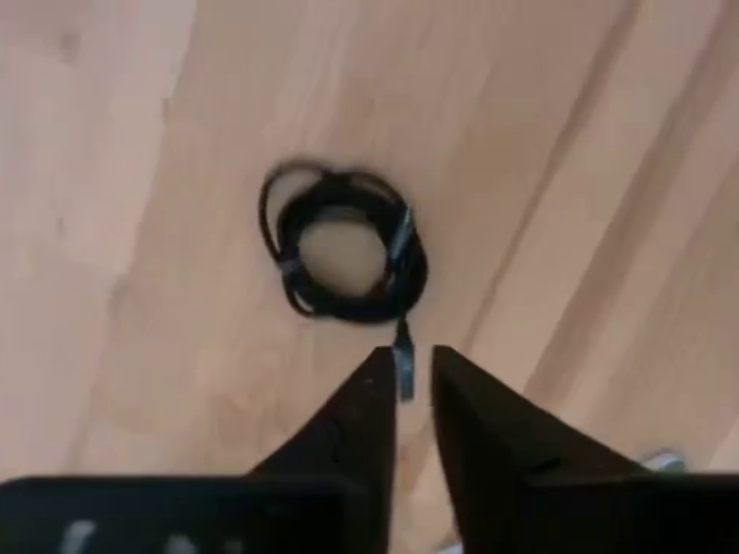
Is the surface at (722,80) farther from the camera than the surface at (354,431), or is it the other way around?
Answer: The surface at (722,80).
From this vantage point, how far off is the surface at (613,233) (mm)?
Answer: 270mm.
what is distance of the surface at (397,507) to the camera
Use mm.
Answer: 317mm.
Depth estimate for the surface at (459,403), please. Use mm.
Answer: 78mm.
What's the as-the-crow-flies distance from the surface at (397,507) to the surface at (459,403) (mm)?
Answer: 271mm.
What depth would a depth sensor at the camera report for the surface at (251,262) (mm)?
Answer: 264mm.
